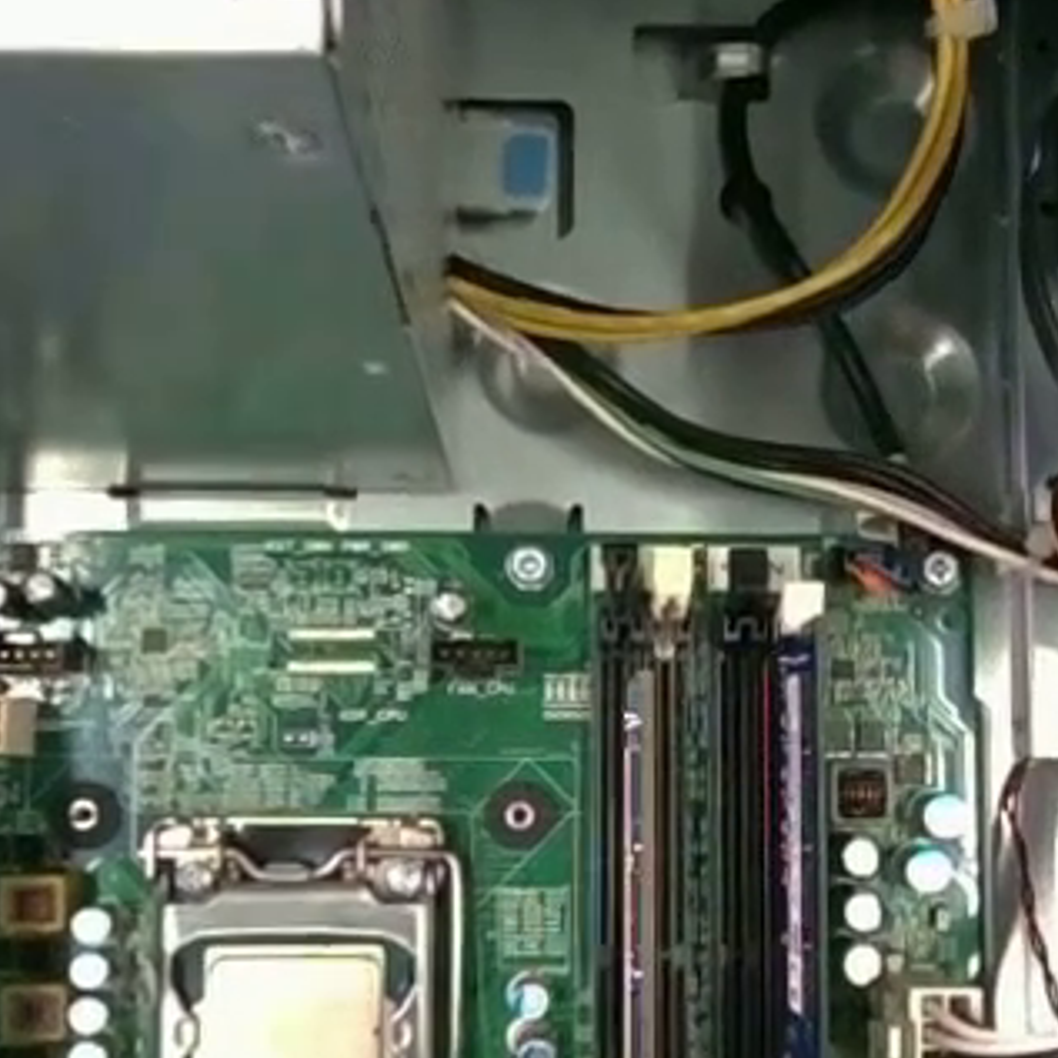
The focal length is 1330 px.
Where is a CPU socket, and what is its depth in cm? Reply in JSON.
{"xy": [298, 1042], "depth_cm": 22.0}
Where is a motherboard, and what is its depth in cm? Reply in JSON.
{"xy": [145, 946], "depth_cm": 22.5}
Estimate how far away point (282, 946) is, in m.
0.222
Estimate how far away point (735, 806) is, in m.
0.223
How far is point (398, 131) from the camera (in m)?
0.135
